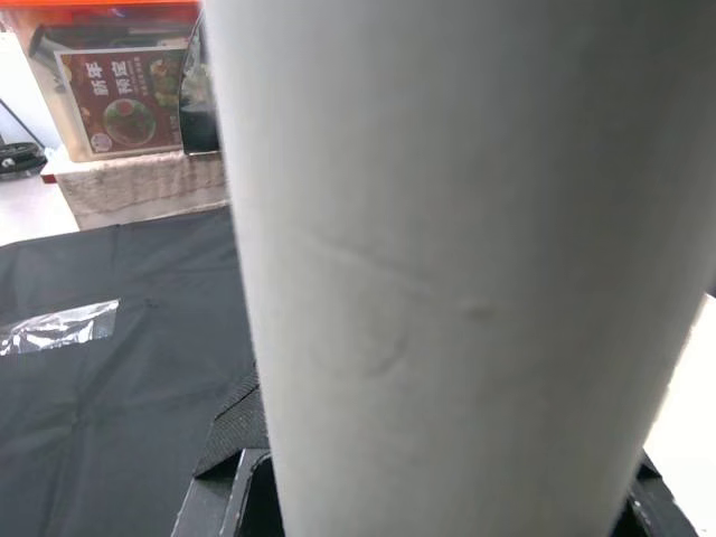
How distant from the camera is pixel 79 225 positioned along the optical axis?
34.60 inches

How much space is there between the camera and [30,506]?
0.28 m

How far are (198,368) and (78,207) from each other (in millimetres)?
669

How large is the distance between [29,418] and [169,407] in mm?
102

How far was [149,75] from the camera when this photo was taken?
2.731ft

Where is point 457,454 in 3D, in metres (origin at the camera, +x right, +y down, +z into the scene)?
(0.011, 0.021, 0.050)

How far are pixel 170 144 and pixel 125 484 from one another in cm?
75.6

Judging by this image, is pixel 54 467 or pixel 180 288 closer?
pixel 54 467

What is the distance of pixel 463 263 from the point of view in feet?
0.14

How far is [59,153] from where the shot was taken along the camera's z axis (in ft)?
2.90

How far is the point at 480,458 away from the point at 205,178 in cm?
95.3

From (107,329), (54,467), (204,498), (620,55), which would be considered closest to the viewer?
(620,55)

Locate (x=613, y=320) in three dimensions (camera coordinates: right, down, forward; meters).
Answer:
(0.025, 0.005, 0.045)

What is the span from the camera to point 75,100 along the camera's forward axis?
817 mm

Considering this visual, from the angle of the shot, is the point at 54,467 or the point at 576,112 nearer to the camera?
the point at 576,112

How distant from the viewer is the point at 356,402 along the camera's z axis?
5.0 centimetres

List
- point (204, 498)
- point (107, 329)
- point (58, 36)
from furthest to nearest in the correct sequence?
point (58, 36) > point (107, 329) > point (204, 498)

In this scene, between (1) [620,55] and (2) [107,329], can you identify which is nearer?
(1) [620,55]

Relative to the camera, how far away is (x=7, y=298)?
0.47 metres

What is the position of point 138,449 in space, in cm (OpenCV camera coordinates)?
(-15.0, 12.5, 30.8)

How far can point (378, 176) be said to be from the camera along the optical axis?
43 mm

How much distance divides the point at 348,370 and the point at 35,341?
464mm

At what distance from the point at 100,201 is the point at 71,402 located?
64.1cm
